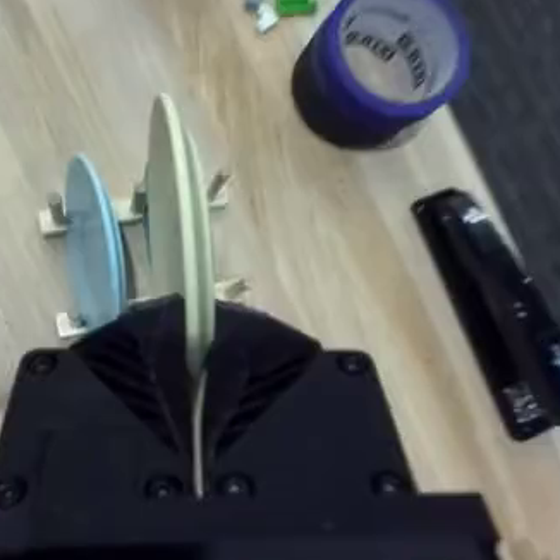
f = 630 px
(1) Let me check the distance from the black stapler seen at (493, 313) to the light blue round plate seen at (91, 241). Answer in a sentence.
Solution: In the real scene, the black stapler seen at (493, 313) and the light blue round plate seen at (91, 241) are separated by 0.276 meters, point to point.
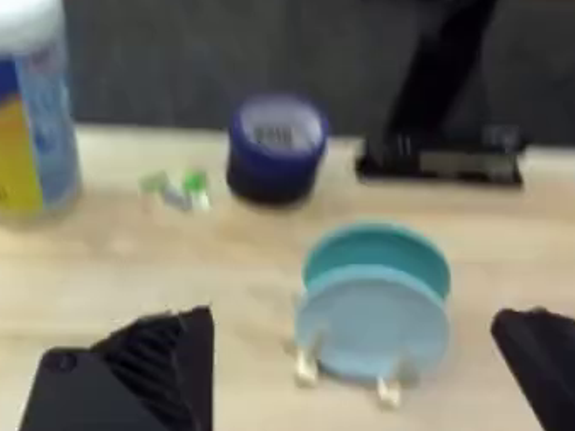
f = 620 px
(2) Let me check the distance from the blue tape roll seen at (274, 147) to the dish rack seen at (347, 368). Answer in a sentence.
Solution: In the real scene, the blue tape roll seen at (274, 147) and the dish rack seen at (347, 368) are separated by 0.218 meters, point to point.
